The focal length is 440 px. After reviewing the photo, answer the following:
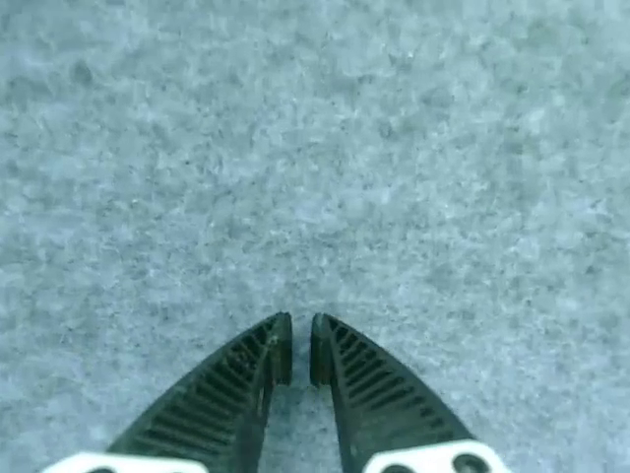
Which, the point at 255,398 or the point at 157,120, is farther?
the point at 157,120

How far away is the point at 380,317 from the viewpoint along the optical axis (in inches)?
4.80

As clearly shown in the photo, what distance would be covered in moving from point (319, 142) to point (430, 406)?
7.3 cm

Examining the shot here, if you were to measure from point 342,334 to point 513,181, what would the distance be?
0.064 m

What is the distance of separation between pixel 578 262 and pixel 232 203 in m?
0.097

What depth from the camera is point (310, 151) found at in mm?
124

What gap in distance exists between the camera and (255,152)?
0.405 feet

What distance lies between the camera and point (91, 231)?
12.2 cm

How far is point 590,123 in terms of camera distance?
12.6 cm

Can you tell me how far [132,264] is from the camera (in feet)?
0.399

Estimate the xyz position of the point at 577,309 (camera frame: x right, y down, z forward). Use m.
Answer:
(0.069, 0.020, 0.123)

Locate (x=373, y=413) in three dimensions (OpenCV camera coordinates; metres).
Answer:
(0.009, 0.034, 0.086)

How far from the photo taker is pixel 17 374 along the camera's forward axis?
0.393ft

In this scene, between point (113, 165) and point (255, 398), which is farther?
point (113, 165)

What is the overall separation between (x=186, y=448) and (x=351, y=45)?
4.22 inches

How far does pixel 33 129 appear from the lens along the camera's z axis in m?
0.123

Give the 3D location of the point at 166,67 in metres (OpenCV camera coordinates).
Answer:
(-0.045, -0.047, 0.124)

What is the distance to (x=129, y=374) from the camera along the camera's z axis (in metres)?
0.120

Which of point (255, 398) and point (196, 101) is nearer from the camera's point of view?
point (255, 398)

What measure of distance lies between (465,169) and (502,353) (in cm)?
5.1

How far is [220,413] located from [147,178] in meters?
0.068
